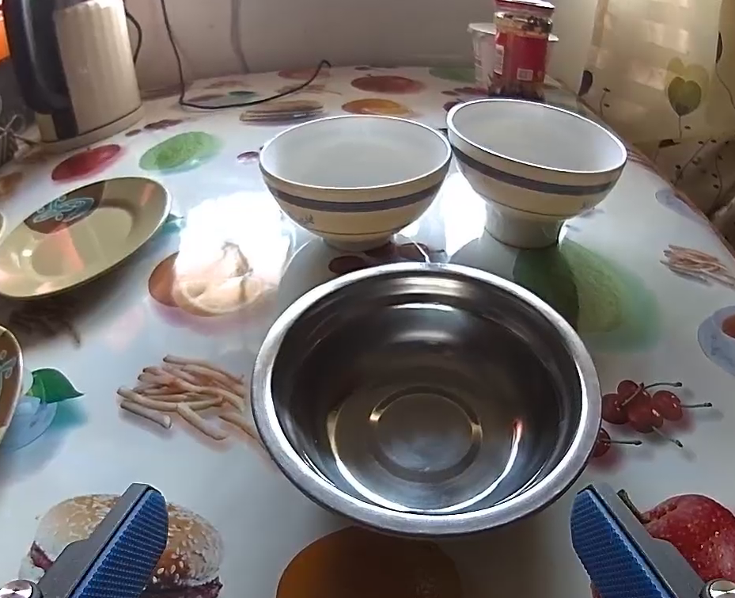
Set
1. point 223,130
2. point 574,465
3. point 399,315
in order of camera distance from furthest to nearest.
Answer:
point 223,130 > point 399,315 > point 574,465

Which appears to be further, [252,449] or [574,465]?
[252,449]

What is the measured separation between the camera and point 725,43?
1.506ft

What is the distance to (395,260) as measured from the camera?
0.960 ft

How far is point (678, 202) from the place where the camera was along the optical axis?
0.355 m

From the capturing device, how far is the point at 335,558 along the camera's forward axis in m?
0.156

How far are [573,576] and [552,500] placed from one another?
0.044m

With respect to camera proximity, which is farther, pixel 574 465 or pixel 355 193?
pixel 355 193

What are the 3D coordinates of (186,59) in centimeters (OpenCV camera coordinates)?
(-28.7, -39.0, 67.7)

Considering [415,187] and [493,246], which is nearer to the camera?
[415,187]

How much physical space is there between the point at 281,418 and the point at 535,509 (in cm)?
9.1

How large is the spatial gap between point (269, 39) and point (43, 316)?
22.76 inches

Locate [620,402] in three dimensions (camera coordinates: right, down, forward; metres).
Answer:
(0.120, 0.047, 0.205)

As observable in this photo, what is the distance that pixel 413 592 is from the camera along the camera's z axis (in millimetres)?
145

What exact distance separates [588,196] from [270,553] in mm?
234

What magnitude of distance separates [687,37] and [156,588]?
714 mm

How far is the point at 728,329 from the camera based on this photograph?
0.787 feet

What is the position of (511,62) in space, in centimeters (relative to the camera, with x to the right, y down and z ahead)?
(15.5, -25.9, 47.0)

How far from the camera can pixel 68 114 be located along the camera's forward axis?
47.1 cm

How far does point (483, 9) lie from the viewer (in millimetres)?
631

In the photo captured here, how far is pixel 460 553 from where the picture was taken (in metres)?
0.156

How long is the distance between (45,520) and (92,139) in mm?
489

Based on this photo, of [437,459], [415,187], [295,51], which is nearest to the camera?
[437,459]
